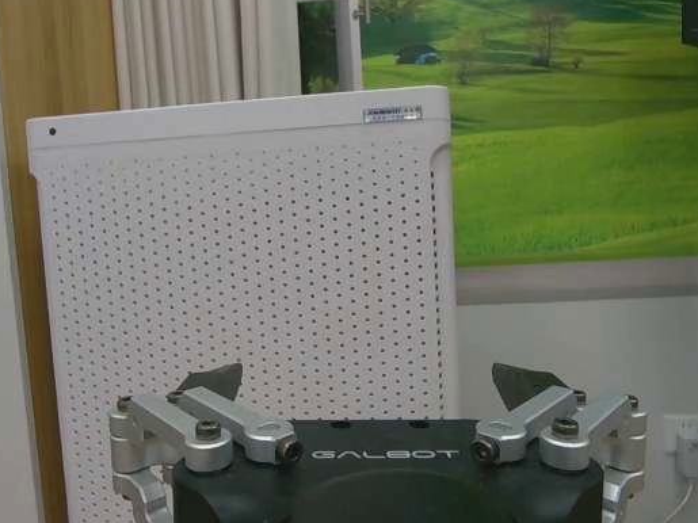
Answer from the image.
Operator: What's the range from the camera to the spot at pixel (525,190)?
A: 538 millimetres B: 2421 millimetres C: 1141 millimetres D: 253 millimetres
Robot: C
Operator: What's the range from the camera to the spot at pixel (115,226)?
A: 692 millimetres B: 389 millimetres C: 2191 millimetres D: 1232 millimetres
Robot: A
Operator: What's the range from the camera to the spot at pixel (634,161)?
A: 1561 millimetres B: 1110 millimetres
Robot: B
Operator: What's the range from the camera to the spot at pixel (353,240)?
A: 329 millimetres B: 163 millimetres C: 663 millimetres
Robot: C
